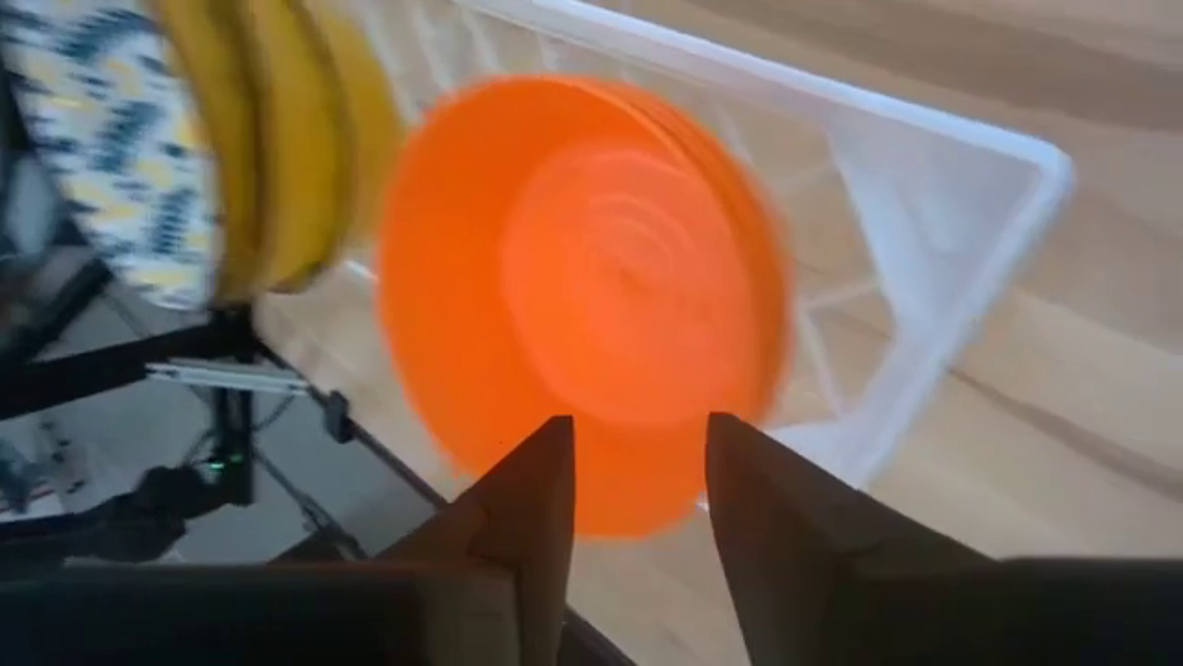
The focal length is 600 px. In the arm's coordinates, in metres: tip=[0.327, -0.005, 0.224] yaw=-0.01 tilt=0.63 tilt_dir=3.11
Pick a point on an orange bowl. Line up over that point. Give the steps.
Orange bowl: pixel (581, 295)
Where the gripper would land: (806, 313)
Error right in the image: about -0.055 m
Error up in the image: about 0.005 m
Image right, in the arm's axes = (cos(yaw), sin(yaw)) = (cos(-0.01), sin(-0.01)) = (1.000, -0.010)
Image up, in the arm's axes = (-sin(yaw), cos(yaw)) = (0.010, 1.000)
Move = error right * image right + error up * image up = -0.055 * (1.000, -0.010) + 0.005 * (0.010, 1.000) = (-0.055, 0.006) m
Target = tip + move = (0.327, -0.005) + (-0.055, 0.006) = (0.272, 0.001) m
Distance to move = sqrt((-0.055)^2 + 0.006^2) = 0.055 m
Already lined up (within 0.02 m)? 0.055 >= 0.02, so no
